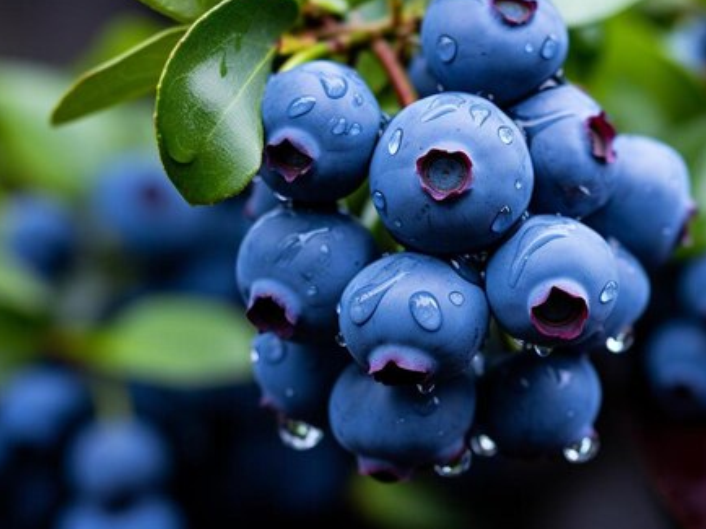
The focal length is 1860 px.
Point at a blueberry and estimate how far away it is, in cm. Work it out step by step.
Location: (451, 174)
Edges: (387, 230), (511, 121)
Apparent size = sqrt((511 - 387)**2 + (230 - 121)**2) = 165 px
Actual size ~ 1.5 cm
Depth = focal length * actual size / apparent size = 1860 * 1.5 / 165 = 16.9 cm
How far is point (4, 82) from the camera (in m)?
0.291
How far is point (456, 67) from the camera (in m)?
0.182
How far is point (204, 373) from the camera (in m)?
0.255
